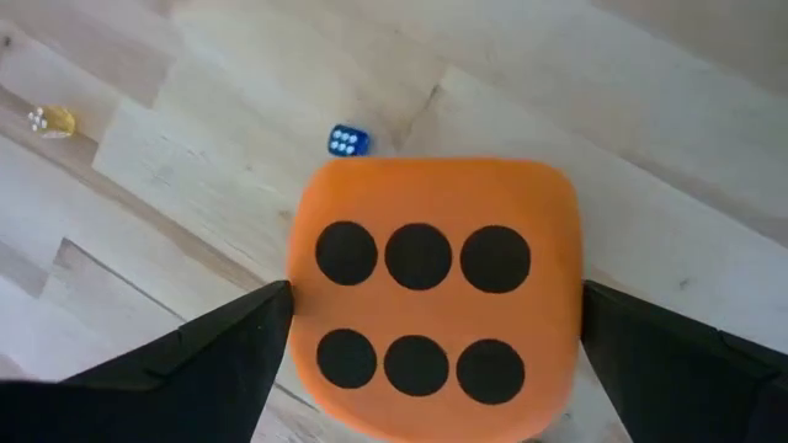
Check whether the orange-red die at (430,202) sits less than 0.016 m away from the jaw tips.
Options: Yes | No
No
